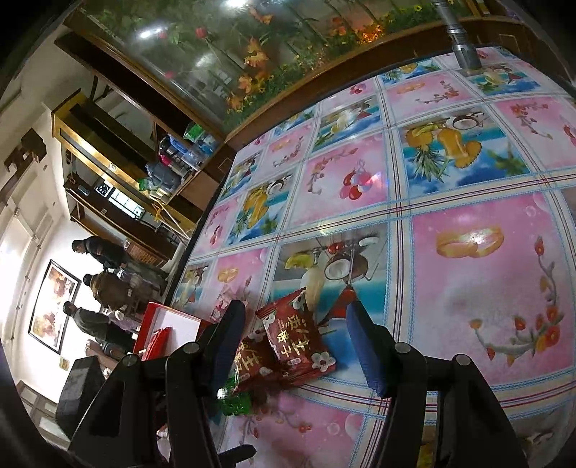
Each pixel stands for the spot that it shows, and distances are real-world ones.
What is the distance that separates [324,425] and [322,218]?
0.638 ft

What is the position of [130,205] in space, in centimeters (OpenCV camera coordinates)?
(-298.5, -78.3, 319.5)

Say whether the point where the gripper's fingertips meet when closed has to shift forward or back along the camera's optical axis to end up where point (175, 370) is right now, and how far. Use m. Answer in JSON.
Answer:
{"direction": "back", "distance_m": 0.070}

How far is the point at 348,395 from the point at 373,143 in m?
0.268

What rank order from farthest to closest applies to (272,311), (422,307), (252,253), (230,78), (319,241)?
(230,78), (252,253), (319,241), (272,311), (422,307)

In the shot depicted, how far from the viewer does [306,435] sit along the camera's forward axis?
12.0 centimetres

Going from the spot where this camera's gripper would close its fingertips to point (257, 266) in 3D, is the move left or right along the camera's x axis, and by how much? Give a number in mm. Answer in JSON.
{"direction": "left", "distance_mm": 45}

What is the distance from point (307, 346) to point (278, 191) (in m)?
0.247

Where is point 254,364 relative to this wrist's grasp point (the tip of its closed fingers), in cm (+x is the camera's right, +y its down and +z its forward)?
(-3.1, 5.3, 2.4)

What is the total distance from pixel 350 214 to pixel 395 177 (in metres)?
0.060

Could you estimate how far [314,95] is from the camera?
0.970 m

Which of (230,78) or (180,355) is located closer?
(180,355)

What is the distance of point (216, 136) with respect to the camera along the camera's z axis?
1.289m

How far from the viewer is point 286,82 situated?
97.2 centimetres

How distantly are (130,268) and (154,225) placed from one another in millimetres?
1100

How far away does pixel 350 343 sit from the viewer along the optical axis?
0.145 meters

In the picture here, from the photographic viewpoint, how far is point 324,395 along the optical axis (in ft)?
0.437

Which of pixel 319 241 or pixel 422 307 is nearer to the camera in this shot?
pixel 422 307

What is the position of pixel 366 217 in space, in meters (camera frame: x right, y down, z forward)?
(0.066, -0.028, 0.193)

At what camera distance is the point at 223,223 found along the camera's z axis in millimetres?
418

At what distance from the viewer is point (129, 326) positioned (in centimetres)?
239.9

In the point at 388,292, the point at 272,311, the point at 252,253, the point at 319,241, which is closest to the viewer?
the point at 388,292

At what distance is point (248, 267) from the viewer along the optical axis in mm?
278

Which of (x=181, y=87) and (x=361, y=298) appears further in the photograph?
(x=181, y=87)

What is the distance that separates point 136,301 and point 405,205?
3413mm

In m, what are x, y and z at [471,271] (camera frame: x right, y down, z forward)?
(0.116, 0.016, 0.110)

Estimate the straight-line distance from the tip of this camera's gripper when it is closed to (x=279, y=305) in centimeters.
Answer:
5.1
